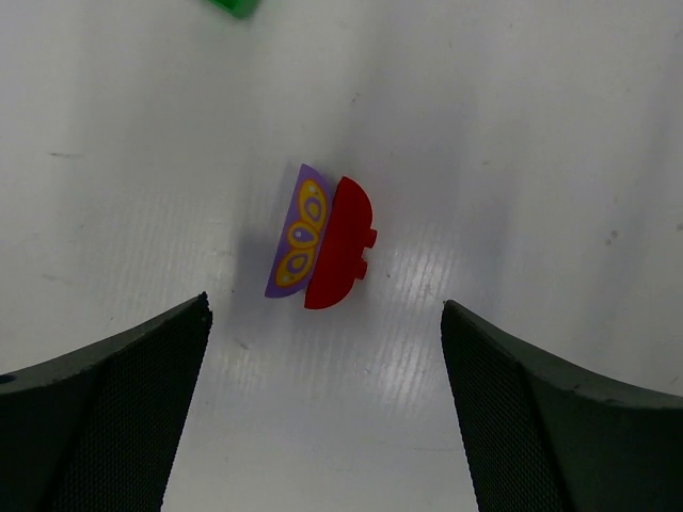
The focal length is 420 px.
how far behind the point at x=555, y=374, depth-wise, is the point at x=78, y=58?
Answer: 12.3 cm
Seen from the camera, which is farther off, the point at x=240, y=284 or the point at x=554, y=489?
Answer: The point at x=240, y=284
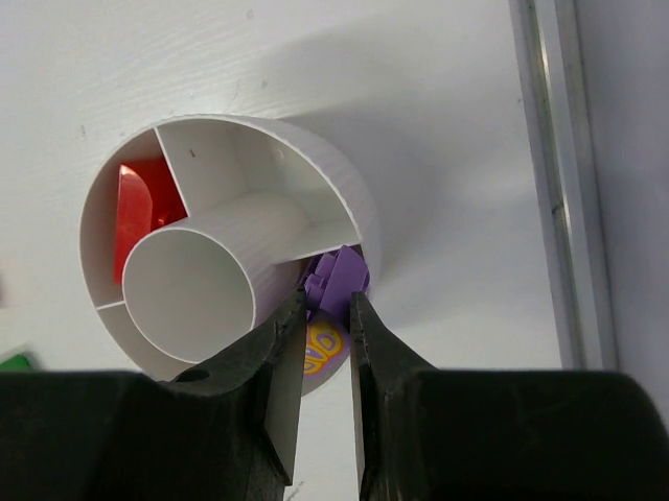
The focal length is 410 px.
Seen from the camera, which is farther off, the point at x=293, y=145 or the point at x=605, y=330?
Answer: The point at x=605, y=330
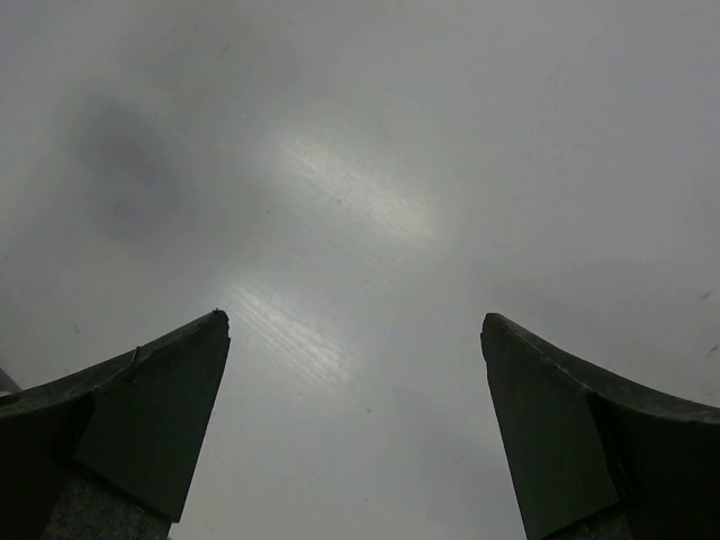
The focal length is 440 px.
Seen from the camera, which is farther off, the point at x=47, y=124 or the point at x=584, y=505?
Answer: The point at x=47, y=124
